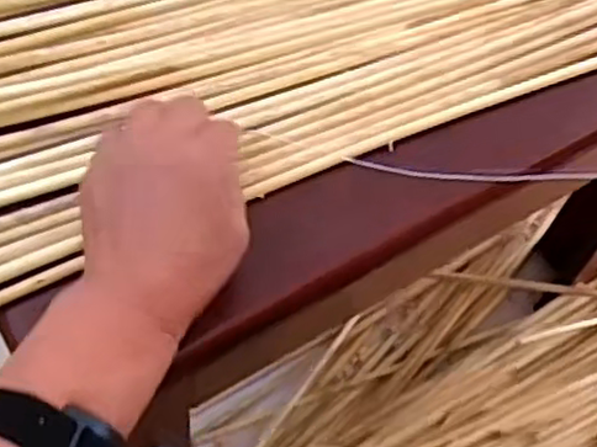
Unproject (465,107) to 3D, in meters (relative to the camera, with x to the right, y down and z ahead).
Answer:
(0.105, -0.074, 0.531)

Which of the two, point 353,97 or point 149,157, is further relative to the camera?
point 353,97

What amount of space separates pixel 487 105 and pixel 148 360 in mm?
290

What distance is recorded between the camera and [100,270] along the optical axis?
0.367m

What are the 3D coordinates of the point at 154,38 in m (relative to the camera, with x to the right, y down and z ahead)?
(-0.094, -0.121, 0.532)

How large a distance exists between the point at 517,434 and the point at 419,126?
0.446 meters

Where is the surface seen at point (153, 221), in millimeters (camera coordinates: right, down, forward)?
(-67, -1, 374)

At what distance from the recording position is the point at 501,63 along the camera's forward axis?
54.7cm

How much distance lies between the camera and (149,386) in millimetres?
359

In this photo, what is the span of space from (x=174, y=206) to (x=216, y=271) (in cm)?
3.6

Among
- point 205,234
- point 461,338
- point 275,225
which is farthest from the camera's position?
point 461,338

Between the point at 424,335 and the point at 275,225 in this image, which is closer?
the point at 275,225

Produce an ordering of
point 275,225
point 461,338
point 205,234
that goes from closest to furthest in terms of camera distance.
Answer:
point 205,234 → point 275,225 → point 461,338

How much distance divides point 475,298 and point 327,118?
0.491 meters

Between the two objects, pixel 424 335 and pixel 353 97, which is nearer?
pixel 353 97

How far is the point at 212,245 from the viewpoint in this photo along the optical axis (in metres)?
0.377

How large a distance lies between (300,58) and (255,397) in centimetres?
46.7

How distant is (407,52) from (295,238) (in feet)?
0.489

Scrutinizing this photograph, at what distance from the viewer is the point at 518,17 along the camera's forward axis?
1.854ft

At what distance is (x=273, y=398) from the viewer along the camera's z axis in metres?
0.881

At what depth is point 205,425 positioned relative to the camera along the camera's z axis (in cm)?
88.0

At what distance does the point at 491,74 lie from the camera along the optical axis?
542 millimetres

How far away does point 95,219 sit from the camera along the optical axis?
1.262 feet
